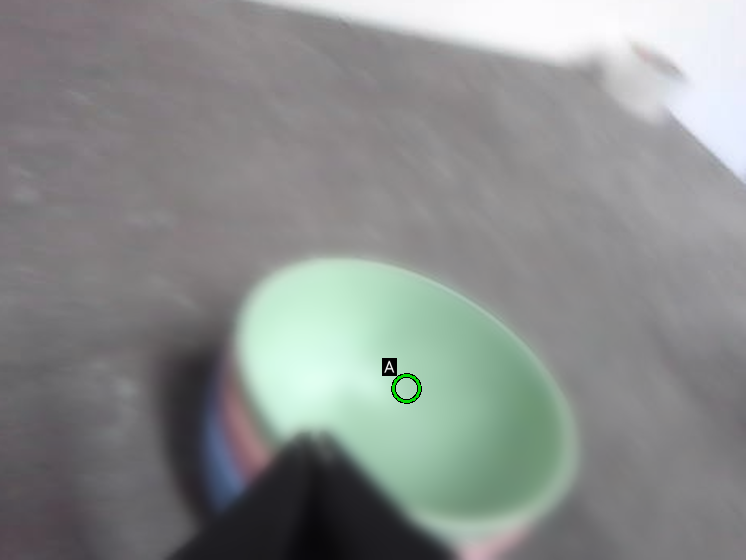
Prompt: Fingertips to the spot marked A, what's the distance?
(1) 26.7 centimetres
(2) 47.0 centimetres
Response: 1

